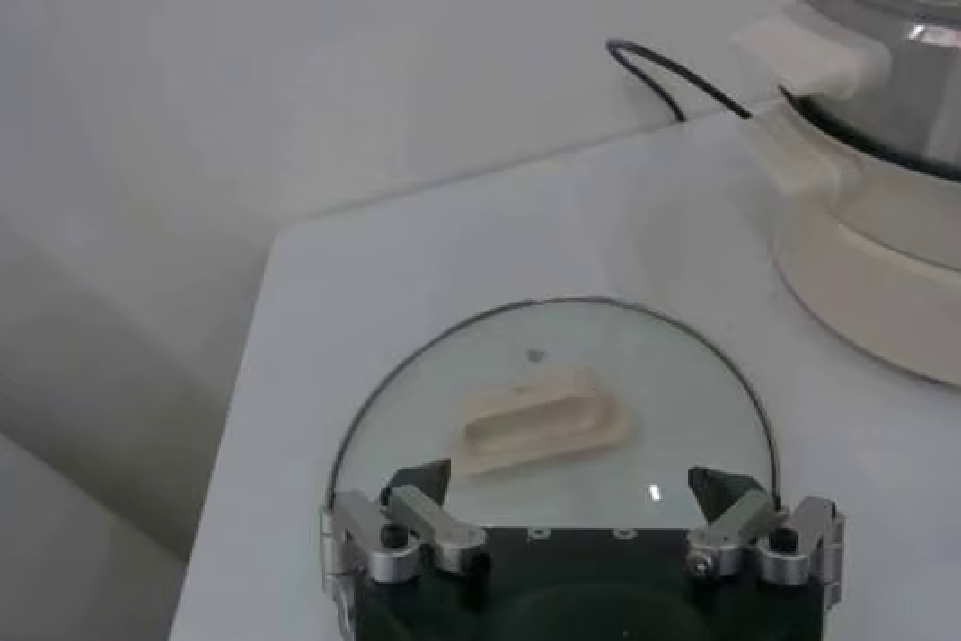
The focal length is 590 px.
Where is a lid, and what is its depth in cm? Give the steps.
Location: (634, 397)
Edges: (360, 412), (762, 412)
Span in pixels = 762 − 360 = 402 px
Actual span ≈ 26.9 cm
Depth = focal length × actual span ÷ span in pixels = 590 × 26.9 ÷ 402 = 39.5 cm
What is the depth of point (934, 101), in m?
0.258
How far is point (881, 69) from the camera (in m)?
0.265
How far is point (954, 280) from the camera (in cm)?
30.6
